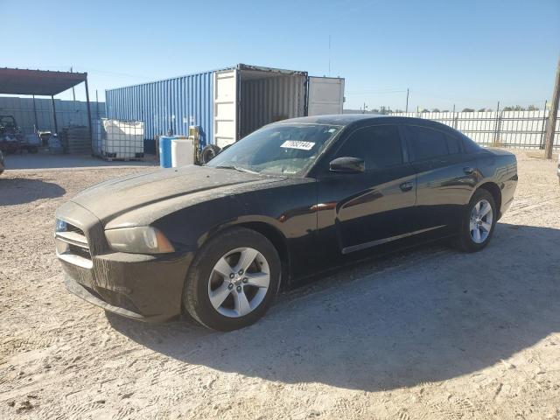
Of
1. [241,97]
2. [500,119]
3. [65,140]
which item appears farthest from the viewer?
[500,119]

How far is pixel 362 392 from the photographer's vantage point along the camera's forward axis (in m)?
2.56

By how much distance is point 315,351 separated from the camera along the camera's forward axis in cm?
297

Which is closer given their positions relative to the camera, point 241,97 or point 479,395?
point 479,395

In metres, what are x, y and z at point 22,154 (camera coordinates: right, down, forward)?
(-12.62, -2.72, 21.47)

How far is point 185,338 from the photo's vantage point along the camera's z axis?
10.3 ft

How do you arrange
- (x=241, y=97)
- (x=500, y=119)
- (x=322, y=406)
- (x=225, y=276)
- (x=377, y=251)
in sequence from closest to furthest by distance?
1. (x=322, y=406)
2. (x=225, y=276)
3. (x=377, y=251)
4. (x=241, y=97)
5. (x=500, y=119)

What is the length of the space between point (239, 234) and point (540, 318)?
2510mm

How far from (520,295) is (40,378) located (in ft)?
12.7

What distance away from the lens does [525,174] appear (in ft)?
42.6

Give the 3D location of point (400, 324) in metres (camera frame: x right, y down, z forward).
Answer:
(0.93, 0.88, 3.38)

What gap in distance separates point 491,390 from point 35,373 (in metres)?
2.75

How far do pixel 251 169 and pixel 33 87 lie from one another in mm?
27291

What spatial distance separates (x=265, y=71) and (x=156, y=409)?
12615mm

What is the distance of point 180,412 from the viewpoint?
2363mm

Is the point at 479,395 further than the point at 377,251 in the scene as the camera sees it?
No

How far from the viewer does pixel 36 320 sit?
3.35 m

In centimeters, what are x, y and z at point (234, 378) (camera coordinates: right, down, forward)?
(-28, 103, 268)

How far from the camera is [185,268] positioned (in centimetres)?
287

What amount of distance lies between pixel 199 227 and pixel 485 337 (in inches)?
87.0

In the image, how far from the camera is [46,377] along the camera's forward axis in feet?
8.73

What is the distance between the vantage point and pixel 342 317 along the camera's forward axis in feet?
11.4
